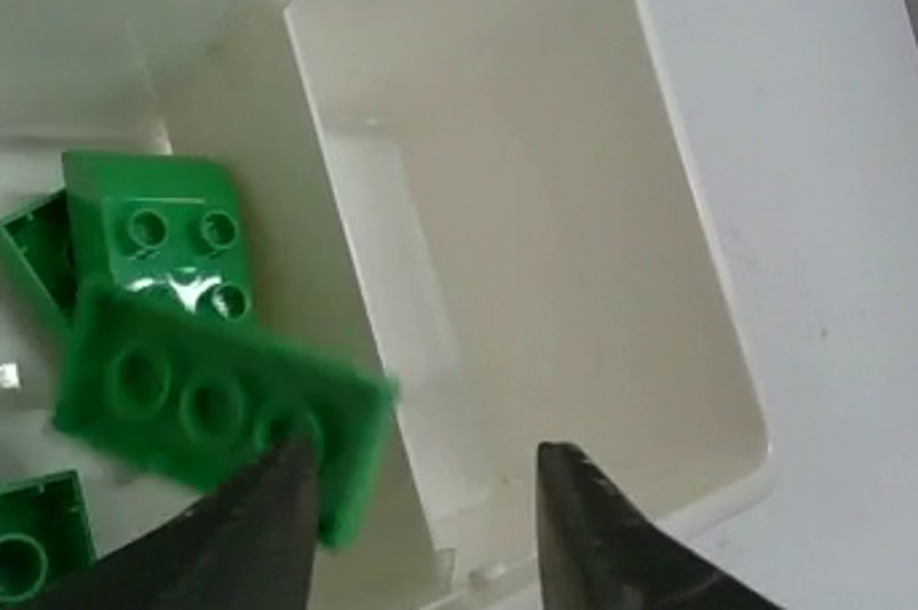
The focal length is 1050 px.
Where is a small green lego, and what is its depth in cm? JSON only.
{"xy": [30, 239], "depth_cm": 22.8}
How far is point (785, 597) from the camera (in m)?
0.40
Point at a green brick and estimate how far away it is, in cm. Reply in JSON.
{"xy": [156, 220], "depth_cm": 22.2}
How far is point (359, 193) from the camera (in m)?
0.30
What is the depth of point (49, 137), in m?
0.24
